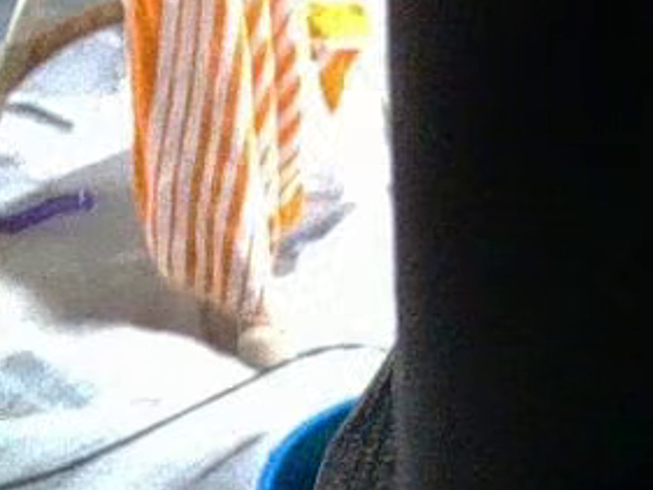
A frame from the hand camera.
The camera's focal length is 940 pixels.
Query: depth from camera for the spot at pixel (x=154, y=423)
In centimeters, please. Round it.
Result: 125 centimeters.
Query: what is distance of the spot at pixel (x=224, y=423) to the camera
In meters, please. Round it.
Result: 1.24 meters.
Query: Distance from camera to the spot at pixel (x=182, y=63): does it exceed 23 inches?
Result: Yes.
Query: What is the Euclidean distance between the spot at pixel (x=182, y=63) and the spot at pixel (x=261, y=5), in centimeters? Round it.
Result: 12 centimeters.
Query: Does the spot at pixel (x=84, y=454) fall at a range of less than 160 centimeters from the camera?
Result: Yes.
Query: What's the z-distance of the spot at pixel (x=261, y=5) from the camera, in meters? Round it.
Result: 1.22 meters.
